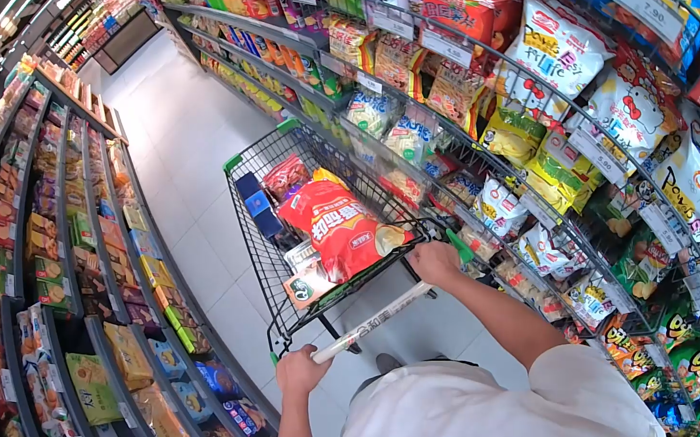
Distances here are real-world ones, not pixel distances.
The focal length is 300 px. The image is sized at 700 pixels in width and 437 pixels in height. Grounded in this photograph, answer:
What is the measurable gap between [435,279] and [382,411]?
0.984 ft

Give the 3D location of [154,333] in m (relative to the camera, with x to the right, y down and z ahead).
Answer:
(-0.963, 0.522, 1.129)

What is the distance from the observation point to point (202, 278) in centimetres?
175.4

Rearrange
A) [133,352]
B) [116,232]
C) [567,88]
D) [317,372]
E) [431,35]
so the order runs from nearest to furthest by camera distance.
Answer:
1. [567,88]
2. [431,35]
3. [317,372]
4. [133,352]
5. [116,232]

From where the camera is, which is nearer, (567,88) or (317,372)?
(567,88)

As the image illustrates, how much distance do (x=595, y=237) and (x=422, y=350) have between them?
3.235ft

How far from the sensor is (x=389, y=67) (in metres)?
0.73

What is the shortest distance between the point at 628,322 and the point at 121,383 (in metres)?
1.60

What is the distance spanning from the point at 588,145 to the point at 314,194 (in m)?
0.79

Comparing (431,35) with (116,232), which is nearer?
(431,35)

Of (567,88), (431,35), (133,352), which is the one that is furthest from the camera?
(133,352)

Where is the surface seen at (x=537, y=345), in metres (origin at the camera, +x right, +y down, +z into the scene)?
(0.266, 0.172, 0.328)

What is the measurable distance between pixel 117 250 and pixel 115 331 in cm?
64.6

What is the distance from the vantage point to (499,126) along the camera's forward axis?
0.62m

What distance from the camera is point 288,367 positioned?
0.56m

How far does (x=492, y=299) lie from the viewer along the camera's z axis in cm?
43.3

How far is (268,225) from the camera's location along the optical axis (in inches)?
40.75

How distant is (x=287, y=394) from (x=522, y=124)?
79.5 centimetres

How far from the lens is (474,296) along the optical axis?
1.553 ft

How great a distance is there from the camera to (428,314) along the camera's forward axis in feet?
4.47

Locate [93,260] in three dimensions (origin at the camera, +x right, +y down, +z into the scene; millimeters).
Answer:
(-1282, 150, 1046)

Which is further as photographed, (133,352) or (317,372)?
(133,352)

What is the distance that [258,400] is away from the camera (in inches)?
50.83
